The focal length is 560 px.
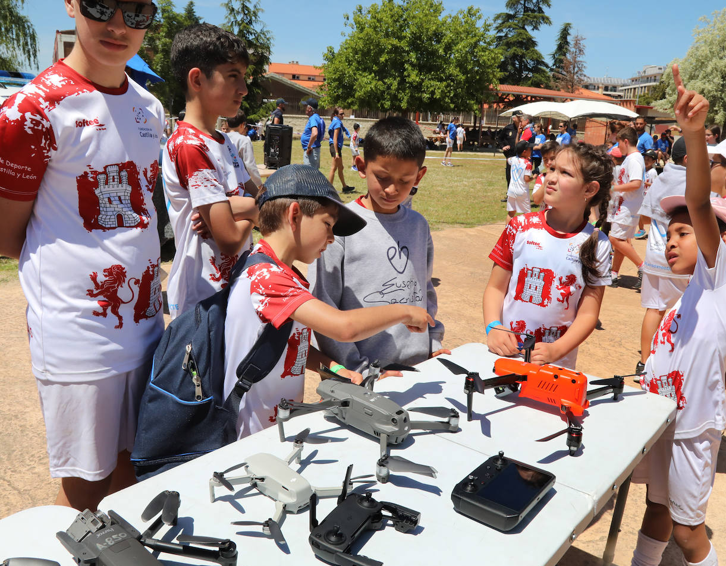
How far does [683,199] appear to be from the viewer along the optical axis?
2217mm

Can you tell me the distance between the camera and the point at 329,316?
1.64 m

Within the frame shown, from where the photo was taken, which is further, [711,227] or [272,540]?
[711,227]

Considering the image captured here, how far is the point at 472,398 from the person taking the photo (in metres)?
1.84

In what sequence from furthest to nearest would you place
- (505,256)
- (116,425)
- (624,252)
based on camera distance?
(624,252) > (505,256) > (116,425)

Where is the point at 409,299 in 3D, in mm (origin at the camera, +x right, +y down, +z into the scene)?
(196, 68, 2356)

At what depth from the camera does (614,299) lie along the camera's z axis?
7.10 metres

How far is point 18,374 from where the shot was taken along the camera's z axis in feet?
13.9

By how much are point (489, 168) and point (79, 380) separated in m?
24.5

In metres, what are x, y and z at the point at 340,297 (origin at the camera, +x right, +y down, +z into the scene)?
(-0.09, 0.06, 2.31)

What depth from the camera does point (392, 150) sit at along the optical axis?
223 centimetres

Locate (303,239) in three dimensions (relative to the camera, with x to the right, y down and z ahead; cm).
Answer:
(-20, -14, 188)

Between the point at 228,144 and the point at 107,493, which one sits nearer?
the point at 107,493

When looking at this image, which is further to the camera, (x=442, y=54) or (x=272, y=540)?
(x=442, y=54)

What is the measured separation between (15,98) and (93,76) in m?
0.23

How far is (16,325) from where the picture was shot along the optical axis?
5137mm

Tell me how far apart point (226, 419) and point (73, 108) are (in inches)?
41.2

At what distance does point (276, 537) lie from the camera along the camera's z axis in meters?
1.14

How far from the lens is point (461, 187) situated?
16.8 m

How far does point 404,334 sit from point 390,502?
1076 mm

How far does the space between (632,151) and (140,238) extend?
7.00m

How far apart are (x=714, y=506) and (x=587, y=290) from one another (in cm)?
169

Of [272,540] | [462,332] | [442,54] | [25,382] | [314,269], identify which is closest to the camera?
[272,540]
